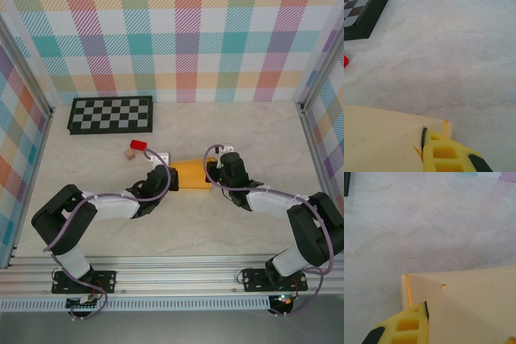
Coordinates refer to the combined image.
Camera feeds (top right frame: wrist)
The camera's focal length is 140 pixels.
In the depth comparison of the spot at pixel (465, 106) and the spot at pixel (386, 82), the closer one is the spot at pixel (465, 106).
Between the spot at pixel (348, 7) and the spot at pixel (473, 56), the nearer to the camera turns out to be the spot at pixel (473, 56).
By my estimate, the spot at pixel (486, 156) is 6.5 inches from the camera.
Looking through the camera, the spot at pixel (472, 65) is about 9.2 inches away.
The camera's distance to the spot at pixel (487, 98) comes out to 7.9 inches.
